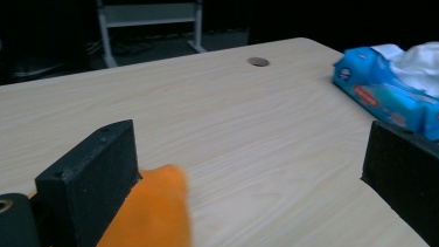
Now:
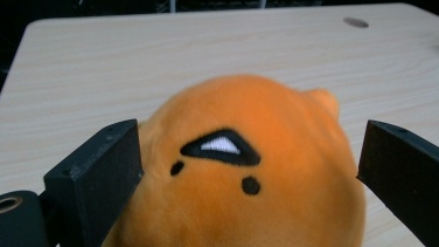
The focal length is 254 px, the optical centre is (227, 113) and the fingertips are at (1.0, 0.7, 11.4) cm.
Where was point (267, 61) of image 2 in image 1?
[169, 115]
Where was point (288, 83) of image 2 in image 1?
[185, 136]
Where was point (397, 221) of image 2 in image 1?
out of view
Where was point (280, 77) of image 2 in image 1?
[180, 130]
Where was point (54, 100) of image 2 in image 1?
out of view
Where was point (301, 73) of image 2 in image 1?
[200, 123]
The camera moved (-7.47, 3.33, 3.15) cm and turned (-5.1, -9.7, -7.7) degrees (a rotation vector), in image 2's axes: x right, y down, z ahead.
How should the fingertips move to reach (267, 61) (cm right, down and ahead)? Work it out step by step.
Same point in image 1: (169, 115)
Lens distortion: small
Without the rotation = (169, 115) rotated by (5.1, 9.7, 7.7) degrees = (214, 88)
Disparity in x = 214 - 267 = -53 px
Pixels from centre = 214 - 227 = -13 px
Depth = (focal length * move right - pixels from centre * move ahead) / disparity = (254 * (-7.47) - (-13) * 3.15) / (-53) = (-1897.38 - (-40.95)) / (-53) = -1856.43 / (-53) = 35.0 cm
Right of the camera = (x - centre x) * depth / focal length = (267 - 227) * 35.0 / 254 = 5.5 cm
Down from the camera = (y - centre y) * depth / focal length = (61 - 113) * 35.0 / 254 = -7.2 cm
From the fingertips = (right, down, depth) - fingertips = (5.5, -7.2, 35.0) - (1.0, 0.7, 11.4) = (4.5, -7.9, 23.6) cm
Between the fingers? no
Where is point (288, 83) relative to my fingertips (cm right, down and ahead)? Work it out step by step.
Same point in image 1: (185, 136)
Lens distortion: small
Without the rotation = (185, 136) rotated by (5.1, 9.7, 7.7) degrees = (227, 110)
Disparity in x = 227 - 288 = -61 px
Pixels from centre = 227 - 227 = 0 px
Depth = (focal length * move right - pixels from centre * move ahead) / disparity = (254 * (-7.47) - 0 * 3.15) / (-61) = (-1897.38 - 0) / (-61) = -1897.38 / (-61) = 31.1 cm
Right of the camera = (x - centre x) * depth / focal length = (288 - 227) * 31.1 / 254 = 7.5 cm
Down from the camera = (y - centre y) * depth / focal length = (83 - 113) * 31.1 / 254 = -3.7 cm
From the fingertips = (right, down, depth) - fingertips = (7.5, -3.7, 31.1) - (1.0, 0.7, 11.4) = (6.5, -4.4, 19.7) cm
Between the fingers? no
